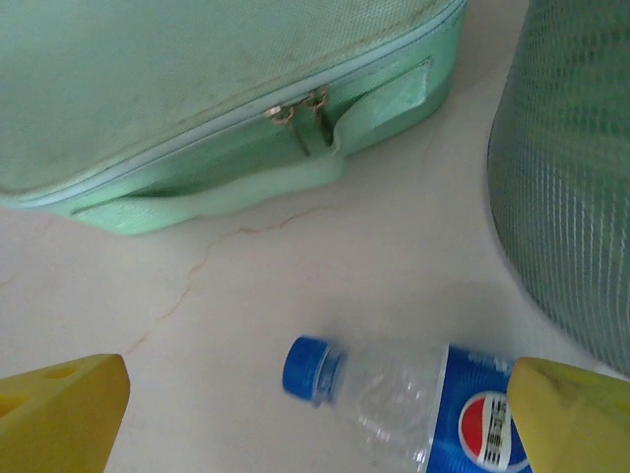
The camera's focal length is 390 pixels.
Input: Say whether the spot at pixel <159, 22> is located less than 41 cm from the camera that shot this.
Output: Yes
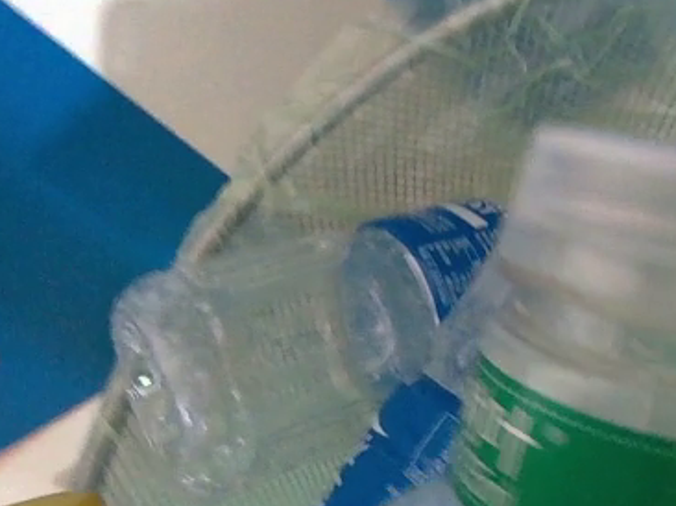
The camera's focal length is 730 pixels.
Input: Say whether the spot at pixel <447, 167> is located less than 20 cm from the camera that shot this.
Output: No
